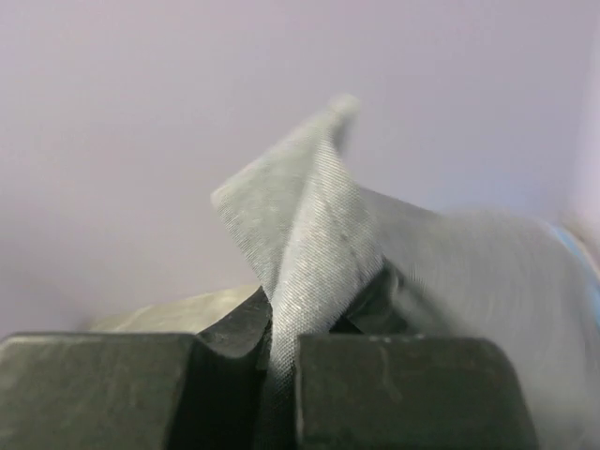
The depth at point 184,70 is 497 millimeters.
In camera coordinates, point 244,322 has a depth of 84 millimeters.
A straight line from point 244,322 to point 20,363 would be 54 millimeters long.
The distance from the camera to point 553,171 is 632 millimeters.
